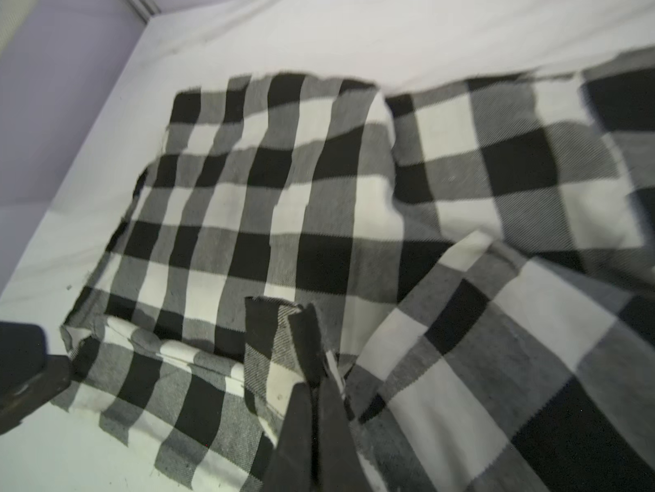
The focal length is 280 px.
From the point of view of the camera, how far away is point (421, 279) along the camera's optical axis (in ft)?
0.61

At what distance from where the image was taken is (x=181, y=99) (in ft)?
1.08

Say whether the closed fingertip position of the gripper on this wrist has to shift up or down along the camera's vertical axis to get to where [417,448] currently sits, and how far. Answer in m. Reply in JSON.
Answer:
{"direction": "down", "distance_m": 0.054}

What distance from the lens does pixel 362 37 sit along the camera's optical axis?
0.30 metres

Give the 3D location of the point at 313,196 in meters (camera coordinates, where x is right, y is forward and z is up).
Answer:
(-0.011, 0.214, 0.036)

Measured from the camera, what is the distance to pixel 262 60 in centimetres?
34.6

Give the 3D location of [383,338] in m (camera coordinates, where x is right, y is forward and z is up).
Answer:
(0.035, 0.180, -0.055)

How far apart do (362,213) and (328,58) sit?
21.4 cm

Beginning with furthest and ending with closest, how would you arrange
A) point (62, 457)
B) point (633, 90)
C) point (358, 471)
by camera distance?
point (62, 457) > point (633, 90) > point (358, 471)

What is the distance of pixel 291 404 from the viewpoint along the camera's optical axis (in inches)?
3.27

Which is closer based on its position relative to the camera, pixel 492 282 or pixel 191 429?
pixel 492 282

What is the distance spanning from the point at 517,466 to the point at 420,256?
10.9 cm

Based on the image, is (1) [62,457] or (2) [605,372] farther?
(1) [62,457]

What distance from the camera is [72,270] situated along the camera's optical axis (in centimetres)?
33.5

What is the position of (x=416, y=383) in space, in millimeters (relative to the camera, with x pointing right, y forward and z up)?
(51, 166, -75)

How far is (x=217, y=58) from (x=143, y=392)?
39.5 cm

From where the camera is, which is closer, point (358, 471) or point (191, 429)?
point (358, 471)

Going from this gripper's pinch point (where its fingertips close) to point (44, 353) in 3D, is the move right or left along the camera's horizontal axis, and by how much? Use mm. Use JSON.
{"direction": "left", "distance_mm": 87}

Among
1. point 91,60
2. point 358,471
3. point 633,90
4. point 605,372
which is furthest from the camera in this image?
point 91,60

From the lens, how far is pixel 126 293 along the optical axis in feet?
0.94

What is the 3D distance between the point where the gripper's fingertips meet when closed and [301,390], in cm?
1.0

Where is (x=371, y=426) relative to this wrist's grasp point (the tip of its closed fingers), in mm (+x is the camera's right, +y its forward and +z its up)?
(31, 72, -51)

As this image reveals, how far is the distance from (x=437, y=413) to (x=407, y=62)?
0.28m

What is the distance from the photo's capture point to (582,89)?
0.19 metres

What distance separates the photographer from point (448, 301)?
0.570ft

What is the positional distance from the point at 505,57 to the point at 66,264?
0.53 m

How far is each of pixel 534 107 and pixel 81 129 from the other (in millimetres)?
613
